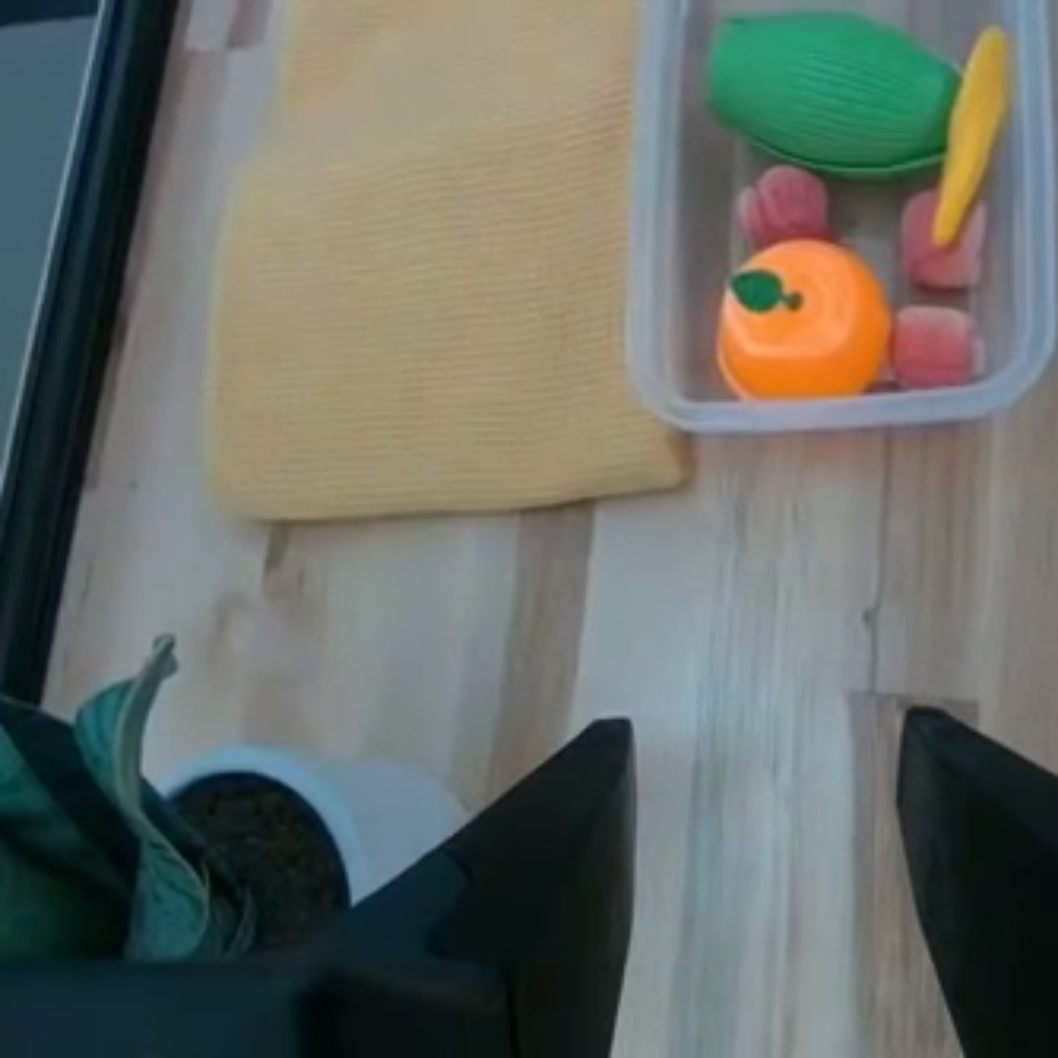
I'd like to know the width of the orange toy fruit at (799, 305). (in cm) Digits only.
=> 5.0
Depth to the small pink toy fruit at (932, 353), please. (in cm) Digits only.
=> 31.4
Depth estimate for the container at (695, 159), please. (in cm) Digits only.
=> 34.5
